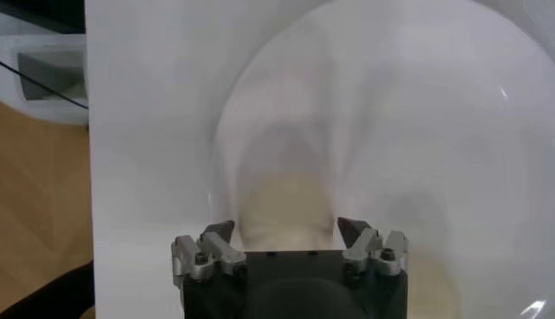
Find the distance between the spot at pixel (385, 253) and the camera. Report lengths in centimetres. Round it. 16
Need depth of the spot at pixel (385, 120) from the camera. Report lengths in centimetres. Round it. 25
How much distance lies between the spot at pixel (525, 113) and the spot at pixel (385, 120), point to point (centimetres)? Round it. 13
What depth does the camera see the spot at pixel (525, 113) at (centimetres)? Round it. 25
What's the straight distance from the spot at pixel (493, 280) over to the spot at pixel (197, 48) (centimetres)? Round it. 34
Measure the spot at pixel (385, 253) to the spot at pixel (189, 119), straight line. Report lengths in centimetres. Round it. 19
Give me the depth of the spot at pixel (170, 230). Report lengths in centimetres. Round it. 26
Work out how far the spot at pixel (493, 280) is from the camera's viewpoint. Report lengths in centimetres. Round it. 26
